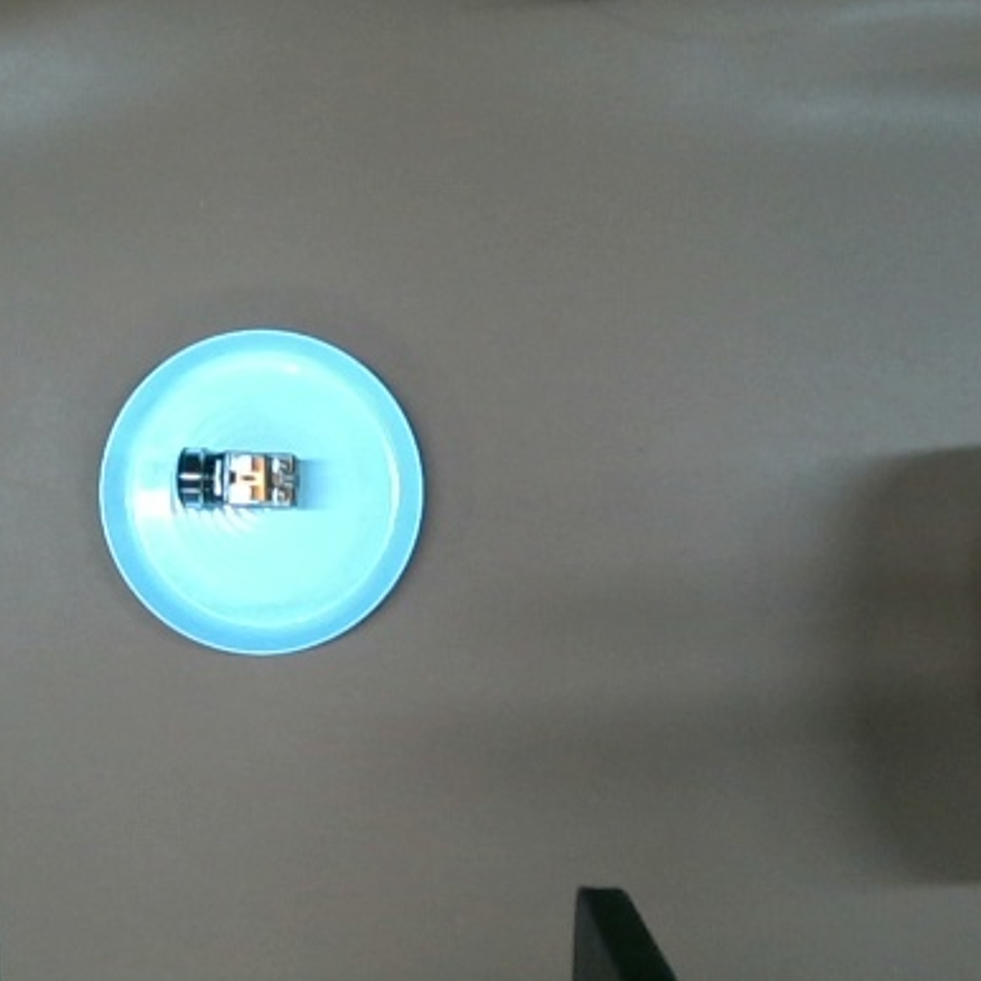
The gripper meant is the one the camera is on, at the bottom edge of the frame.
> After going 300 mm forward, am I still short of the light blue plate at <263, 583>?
yes
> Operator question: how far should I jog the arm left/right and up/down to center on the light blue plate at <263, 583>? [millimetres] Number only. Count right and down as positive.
(-39, -18)
